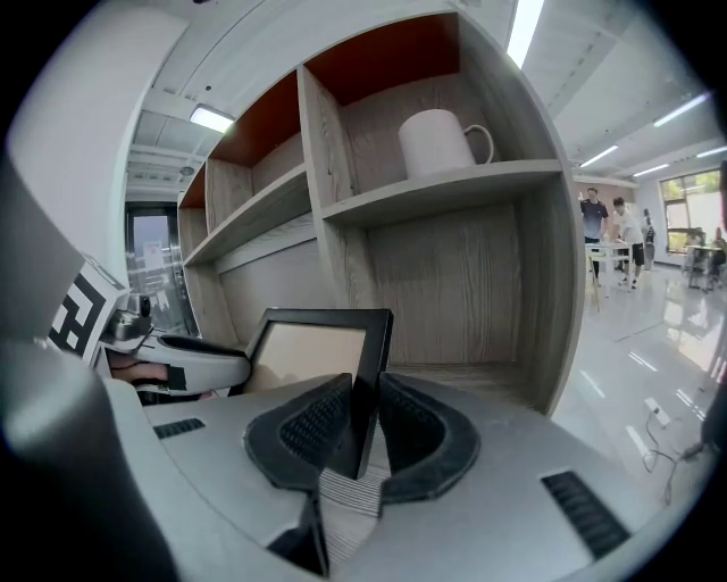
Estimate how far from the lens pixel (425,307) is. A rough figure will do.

28 cm

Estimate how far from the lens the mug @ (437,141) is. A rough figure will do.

14 cm

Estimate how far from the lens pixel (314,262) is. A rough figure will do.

36 cm

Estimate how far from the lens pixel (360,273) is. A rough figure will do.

25 cm

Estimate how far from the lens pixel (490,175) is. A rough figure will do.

11 cm

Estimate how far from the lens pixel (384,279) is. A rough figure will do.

30 cm

